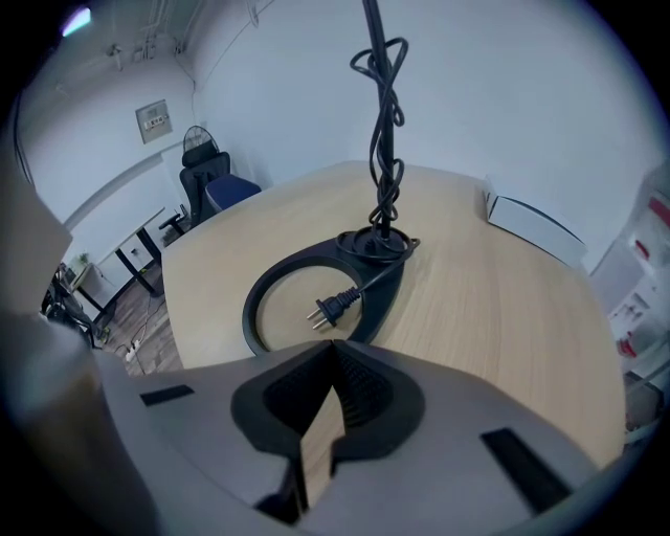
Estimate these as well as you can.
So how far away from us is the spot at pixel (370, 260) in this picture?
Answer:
It's roughly 17.5 cm from the lens.
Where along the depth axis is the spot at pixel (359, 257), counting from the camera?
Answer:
The camera is 18.1 cm from the spot at pixel (359, 257).
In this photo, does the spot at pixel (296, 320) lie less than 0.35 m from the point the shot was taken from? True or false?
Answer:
true
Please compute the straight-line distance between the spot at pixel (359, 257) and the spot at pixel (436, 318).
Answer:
10.6 cm or so.
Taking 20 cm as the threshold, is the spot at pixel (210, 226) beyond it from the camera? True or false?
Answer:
true
